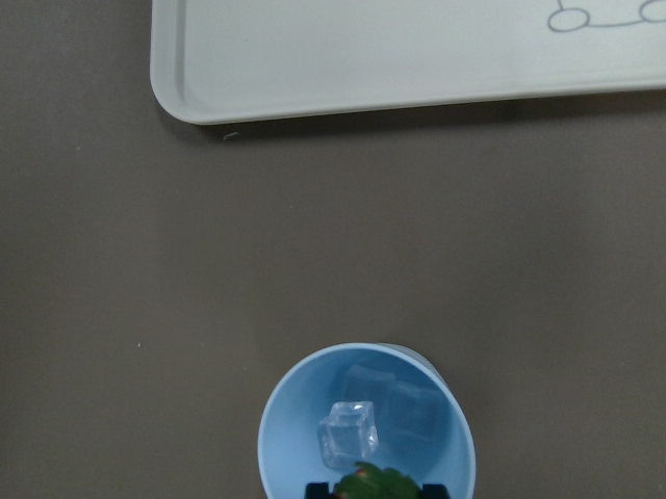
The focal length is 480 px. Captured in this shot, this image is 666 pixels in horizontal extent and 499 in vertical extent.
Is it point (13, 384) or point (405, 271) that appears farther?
point (13, 384)

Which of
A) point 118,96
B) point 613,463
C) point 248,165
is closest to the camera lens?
point 613,463

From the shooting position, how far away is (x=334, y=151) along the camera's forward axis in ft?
0.862

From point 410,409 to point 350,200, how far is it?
0.111m

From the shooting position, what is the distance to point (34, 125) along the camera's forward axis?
31.2 cm

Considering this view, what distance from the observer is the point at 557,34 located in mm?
238

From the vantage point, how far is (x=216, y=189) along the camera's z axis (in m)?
0.278

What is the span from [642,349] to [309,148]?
192 millimetres

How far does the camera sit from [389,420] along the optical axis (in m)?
0.235

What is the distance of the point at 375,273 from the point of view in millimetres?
253

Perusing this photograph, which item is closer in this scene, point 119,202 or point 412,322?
point 412,322

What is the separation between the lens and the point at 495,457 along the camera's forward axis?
23.3cm

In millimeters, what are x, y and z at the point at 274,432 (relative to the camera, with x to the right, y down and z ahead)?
(-23, 71, 185)

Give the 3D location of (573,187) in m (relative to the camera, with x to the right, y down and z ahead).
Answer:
(0.116, -0.029, 0.233)

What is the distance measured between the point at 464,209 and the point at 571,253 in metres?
0.054

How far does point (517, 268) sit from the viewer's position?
23.7cm

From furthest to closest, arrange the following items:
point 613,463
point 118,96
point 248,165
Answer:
1. point 118,96
2. point 248,165
3. point 613,463

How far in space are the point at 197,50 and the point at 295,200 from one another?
0.363 ft

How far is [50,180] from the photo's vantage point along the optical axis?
30.6 centimetres

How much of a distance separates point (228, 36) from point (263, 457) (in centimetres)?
22.9

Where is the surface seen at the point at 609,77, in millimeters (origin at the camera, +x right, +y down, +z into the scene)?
(132, -82, 231)

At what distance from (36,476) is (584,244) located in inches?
13.34
